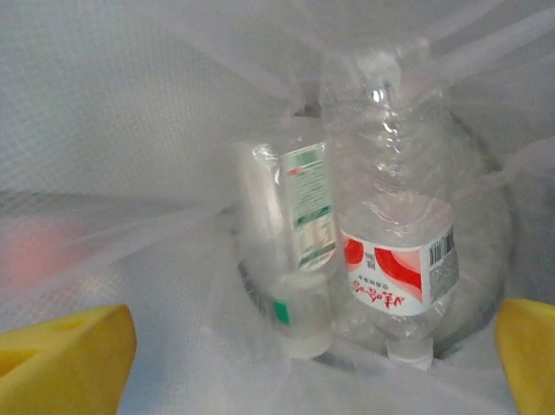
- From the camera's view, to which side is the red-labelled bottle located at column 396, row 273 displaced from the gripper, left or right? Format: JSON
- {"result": "right"}
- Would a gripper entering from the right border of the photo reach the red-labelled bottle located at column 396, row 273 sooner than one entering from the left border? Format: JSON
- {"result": "yes"}
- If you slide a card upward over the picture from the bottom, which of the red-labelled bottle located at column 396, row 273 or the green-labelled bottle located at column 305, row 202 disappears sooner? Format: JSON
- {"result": "the red-labelled bottle"}
